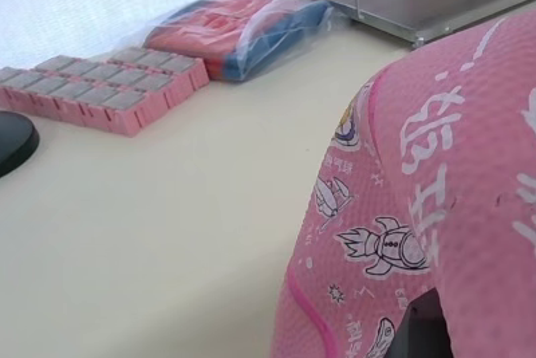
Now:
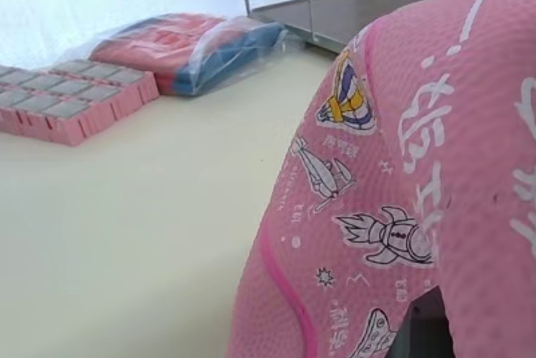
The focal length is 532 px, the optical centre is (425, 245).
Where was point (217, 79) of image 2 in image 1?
[264, 63]
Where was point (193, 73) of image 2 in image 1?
[241, 58]
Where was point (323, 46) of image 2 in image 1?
[368, 23]
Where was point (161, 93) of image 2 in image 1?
[211, 78]
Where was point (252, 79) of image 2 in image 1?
[298, 61]
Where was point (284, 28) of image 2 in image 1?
[330, 6]
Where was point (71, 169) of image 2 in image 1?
[129, 161]
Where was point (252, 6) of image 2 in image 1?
out of view
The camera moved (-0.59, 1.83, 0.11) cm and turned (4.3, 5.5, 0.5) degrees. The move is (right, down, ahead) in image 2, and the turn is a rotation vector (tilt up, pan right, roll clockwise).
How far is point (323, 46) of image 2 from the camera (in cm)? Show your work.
In image 1: (368, 23)
Lens distortion: small
With the camera's turn undone = (368, 23) rotated by (-4.3, -5.5, -0.5) degrees = (316, 66)
Disparity in y = 66 - 46 = 20 px
Pixels from centre = 66 - 245 = -179 px
Depth = (focal length * move down - pixels from centre * move ahead) / disparity = (532 * 1.83 - (-179) * 0.11) / 20 = (973.56 - (-19.69)) / 20 = 993.25 / 20 = 49.7 cm
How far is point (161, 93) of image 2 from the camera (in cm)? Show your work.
In image 1: (211, 78)
Lens distortion: small
With the camera's turn undone = (211, 78) rotated by (-4.3, -5.5, -0.5) degrees = (153, 117)
Disparity in y = 117 - 93 = 24 px
Pixels from centre = 117 - 245 = -128 px
Depth = (focal length * move down - pixels from centre * move ahead) / disparity = (532 * 1.83 - (-128) * 0.11) / 24 = (973.56 - (-14.08)) / 24 = 987.64 / 24 = 41.2 cm
